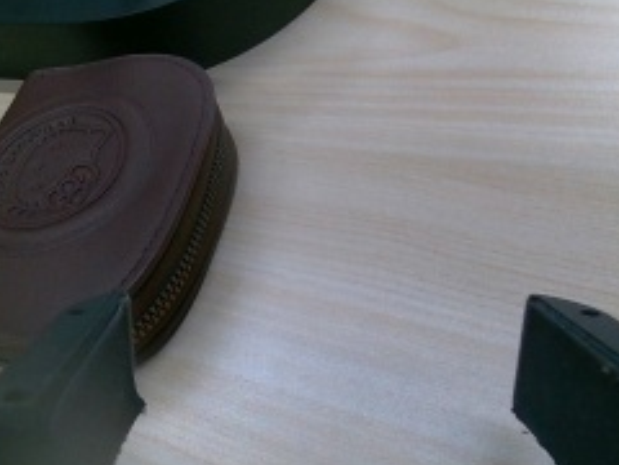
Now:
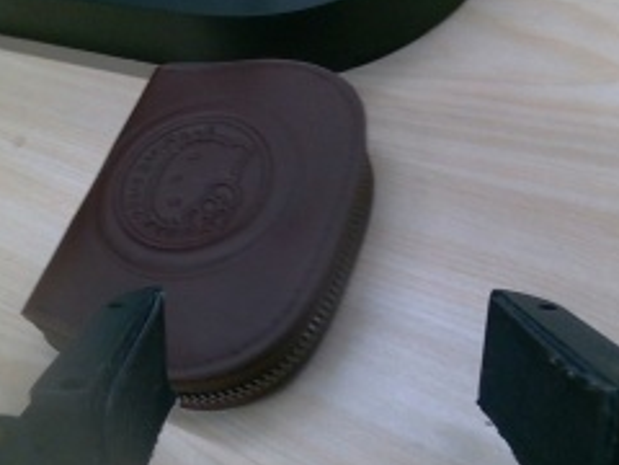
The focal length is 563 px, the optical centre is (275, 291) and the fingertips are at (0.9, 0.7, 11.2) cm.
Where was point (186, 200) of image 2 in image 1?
[48, 184]
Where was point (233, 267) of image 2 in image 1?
[88, 237]
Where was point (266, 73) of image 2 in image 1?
[127, 67]
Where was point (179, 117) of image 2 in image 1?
[44, 113]
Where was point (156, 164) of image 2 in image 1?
[20, 156]
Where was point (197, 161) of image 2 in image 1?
[59, 149]
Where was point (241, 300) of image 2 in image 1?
[94, 265]
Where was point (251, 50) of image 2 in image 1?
[117, 50]
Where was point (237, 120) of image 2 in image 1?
[97, 109]
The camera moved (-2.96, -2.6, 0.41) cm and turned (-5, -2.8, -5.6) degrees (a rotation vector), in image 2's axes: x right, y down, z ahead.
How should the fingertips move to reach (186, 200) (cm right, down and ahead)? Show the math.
In image 1: (48, 184)
Lens distortion: small
Without the rotation = (48, 184) rotated by (5, 2.8, 5.6) degrees = (89, 114)
Parallax in x = 89 − 186 = -97 px
Pixels from centre = 89 − 275 = -186 px
Depth = (focal length × move right − pixels from centre × move ahead) / parallax = (563 × (-2.96) − (-186) × 0.41) / (-97) = (-1666.48 − (-76.26)) / (-97) = -1590.22 / (-97) = 16.4 cm
Right of the camera = (x − centre x) × depth / focal length = (186 − 275) × 16.4 / 563 = -2.6 cm
Down from the camera = (y − centre y) × depth / focal length = (200 − 291) × 16.4 / 563 = -2.7 cm
From the fingertips = (right, down, depth) − fingertips = (-2.6, -2.7, 16.4) − (0.9, 0.7, 11.2) = (-3.5, -3.4, 5.2) cm
Would closing now pinch that exact spot? no
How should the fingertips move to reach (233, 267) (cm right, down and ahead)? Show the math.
In image 1: (88, 237)
Lens distortion: small
Without the rotation = (88, 237) rotated by (5, 2.8, 5.6) degrees = (124, 171)
Parallax in x = 124 − 233 = -109 px
Pixels from centre = 124 − 275 = -151 px
Depth = (focal length × move right − pixels from centre × move ahead) / parallax = (563 × (-2.96) − (-151) × 0.41) / (-109) = (-1666.48 − (-61.91)) / (-109) = -1604.57 / (-109) = 14.7 cm
Right of the camera = (x − centre x) × depth / focal length = (233 − 275) × 14.7 / 563 = -1.1 cm
Down from the camera = (y − centre y) × depth / focal length = (267 − 291) × 14.7 / 563 = -0.6 cm
From the fingertips = (right, down, depth) − fingertips = (-1.1, -0.6, 14.7) − (0.9, 0.7, 11.2) = (-2.0, -1.3, 3.5) cm
Would closing now pinch that exact spot? no
